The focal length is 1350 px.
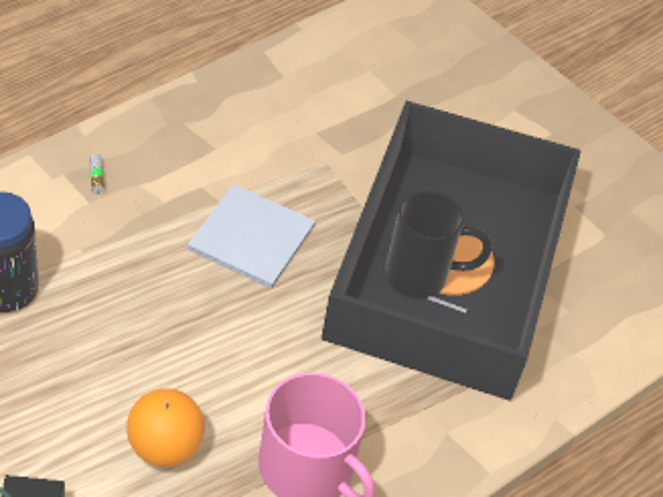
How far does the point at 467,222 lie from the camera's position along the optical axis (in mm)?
1532

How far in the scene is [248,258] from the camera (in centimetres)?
145.4

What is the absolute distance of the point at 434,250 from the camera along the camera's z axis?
138.9 centimetres

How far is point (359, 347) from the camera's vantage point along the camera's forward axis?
4.588 ft

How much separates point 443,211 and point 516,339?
15.2 cm

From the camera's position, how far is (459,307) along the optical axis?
1.45 metres

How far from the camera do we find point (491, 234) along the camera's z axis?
60.03 inches

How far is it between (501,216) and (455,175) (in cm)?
7.5

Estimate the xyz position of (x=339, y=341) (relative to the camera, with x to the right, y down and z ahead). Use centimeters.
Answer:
(0.8, 9.5, 140.1)

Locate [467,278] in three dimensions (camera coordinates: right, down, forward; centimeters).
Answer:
(14.4, 3.2, 147.4)

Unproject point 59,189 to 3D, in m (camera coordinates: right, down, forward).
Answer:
(-0.304, -0.066, 1.498)

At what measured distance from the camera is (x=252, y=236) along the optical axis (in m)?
1.48

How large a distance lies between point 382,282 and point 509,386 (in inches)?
7.16

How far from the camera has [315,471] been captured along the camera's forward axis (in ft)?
4.05

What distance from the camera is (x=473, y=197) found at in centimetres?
155.7
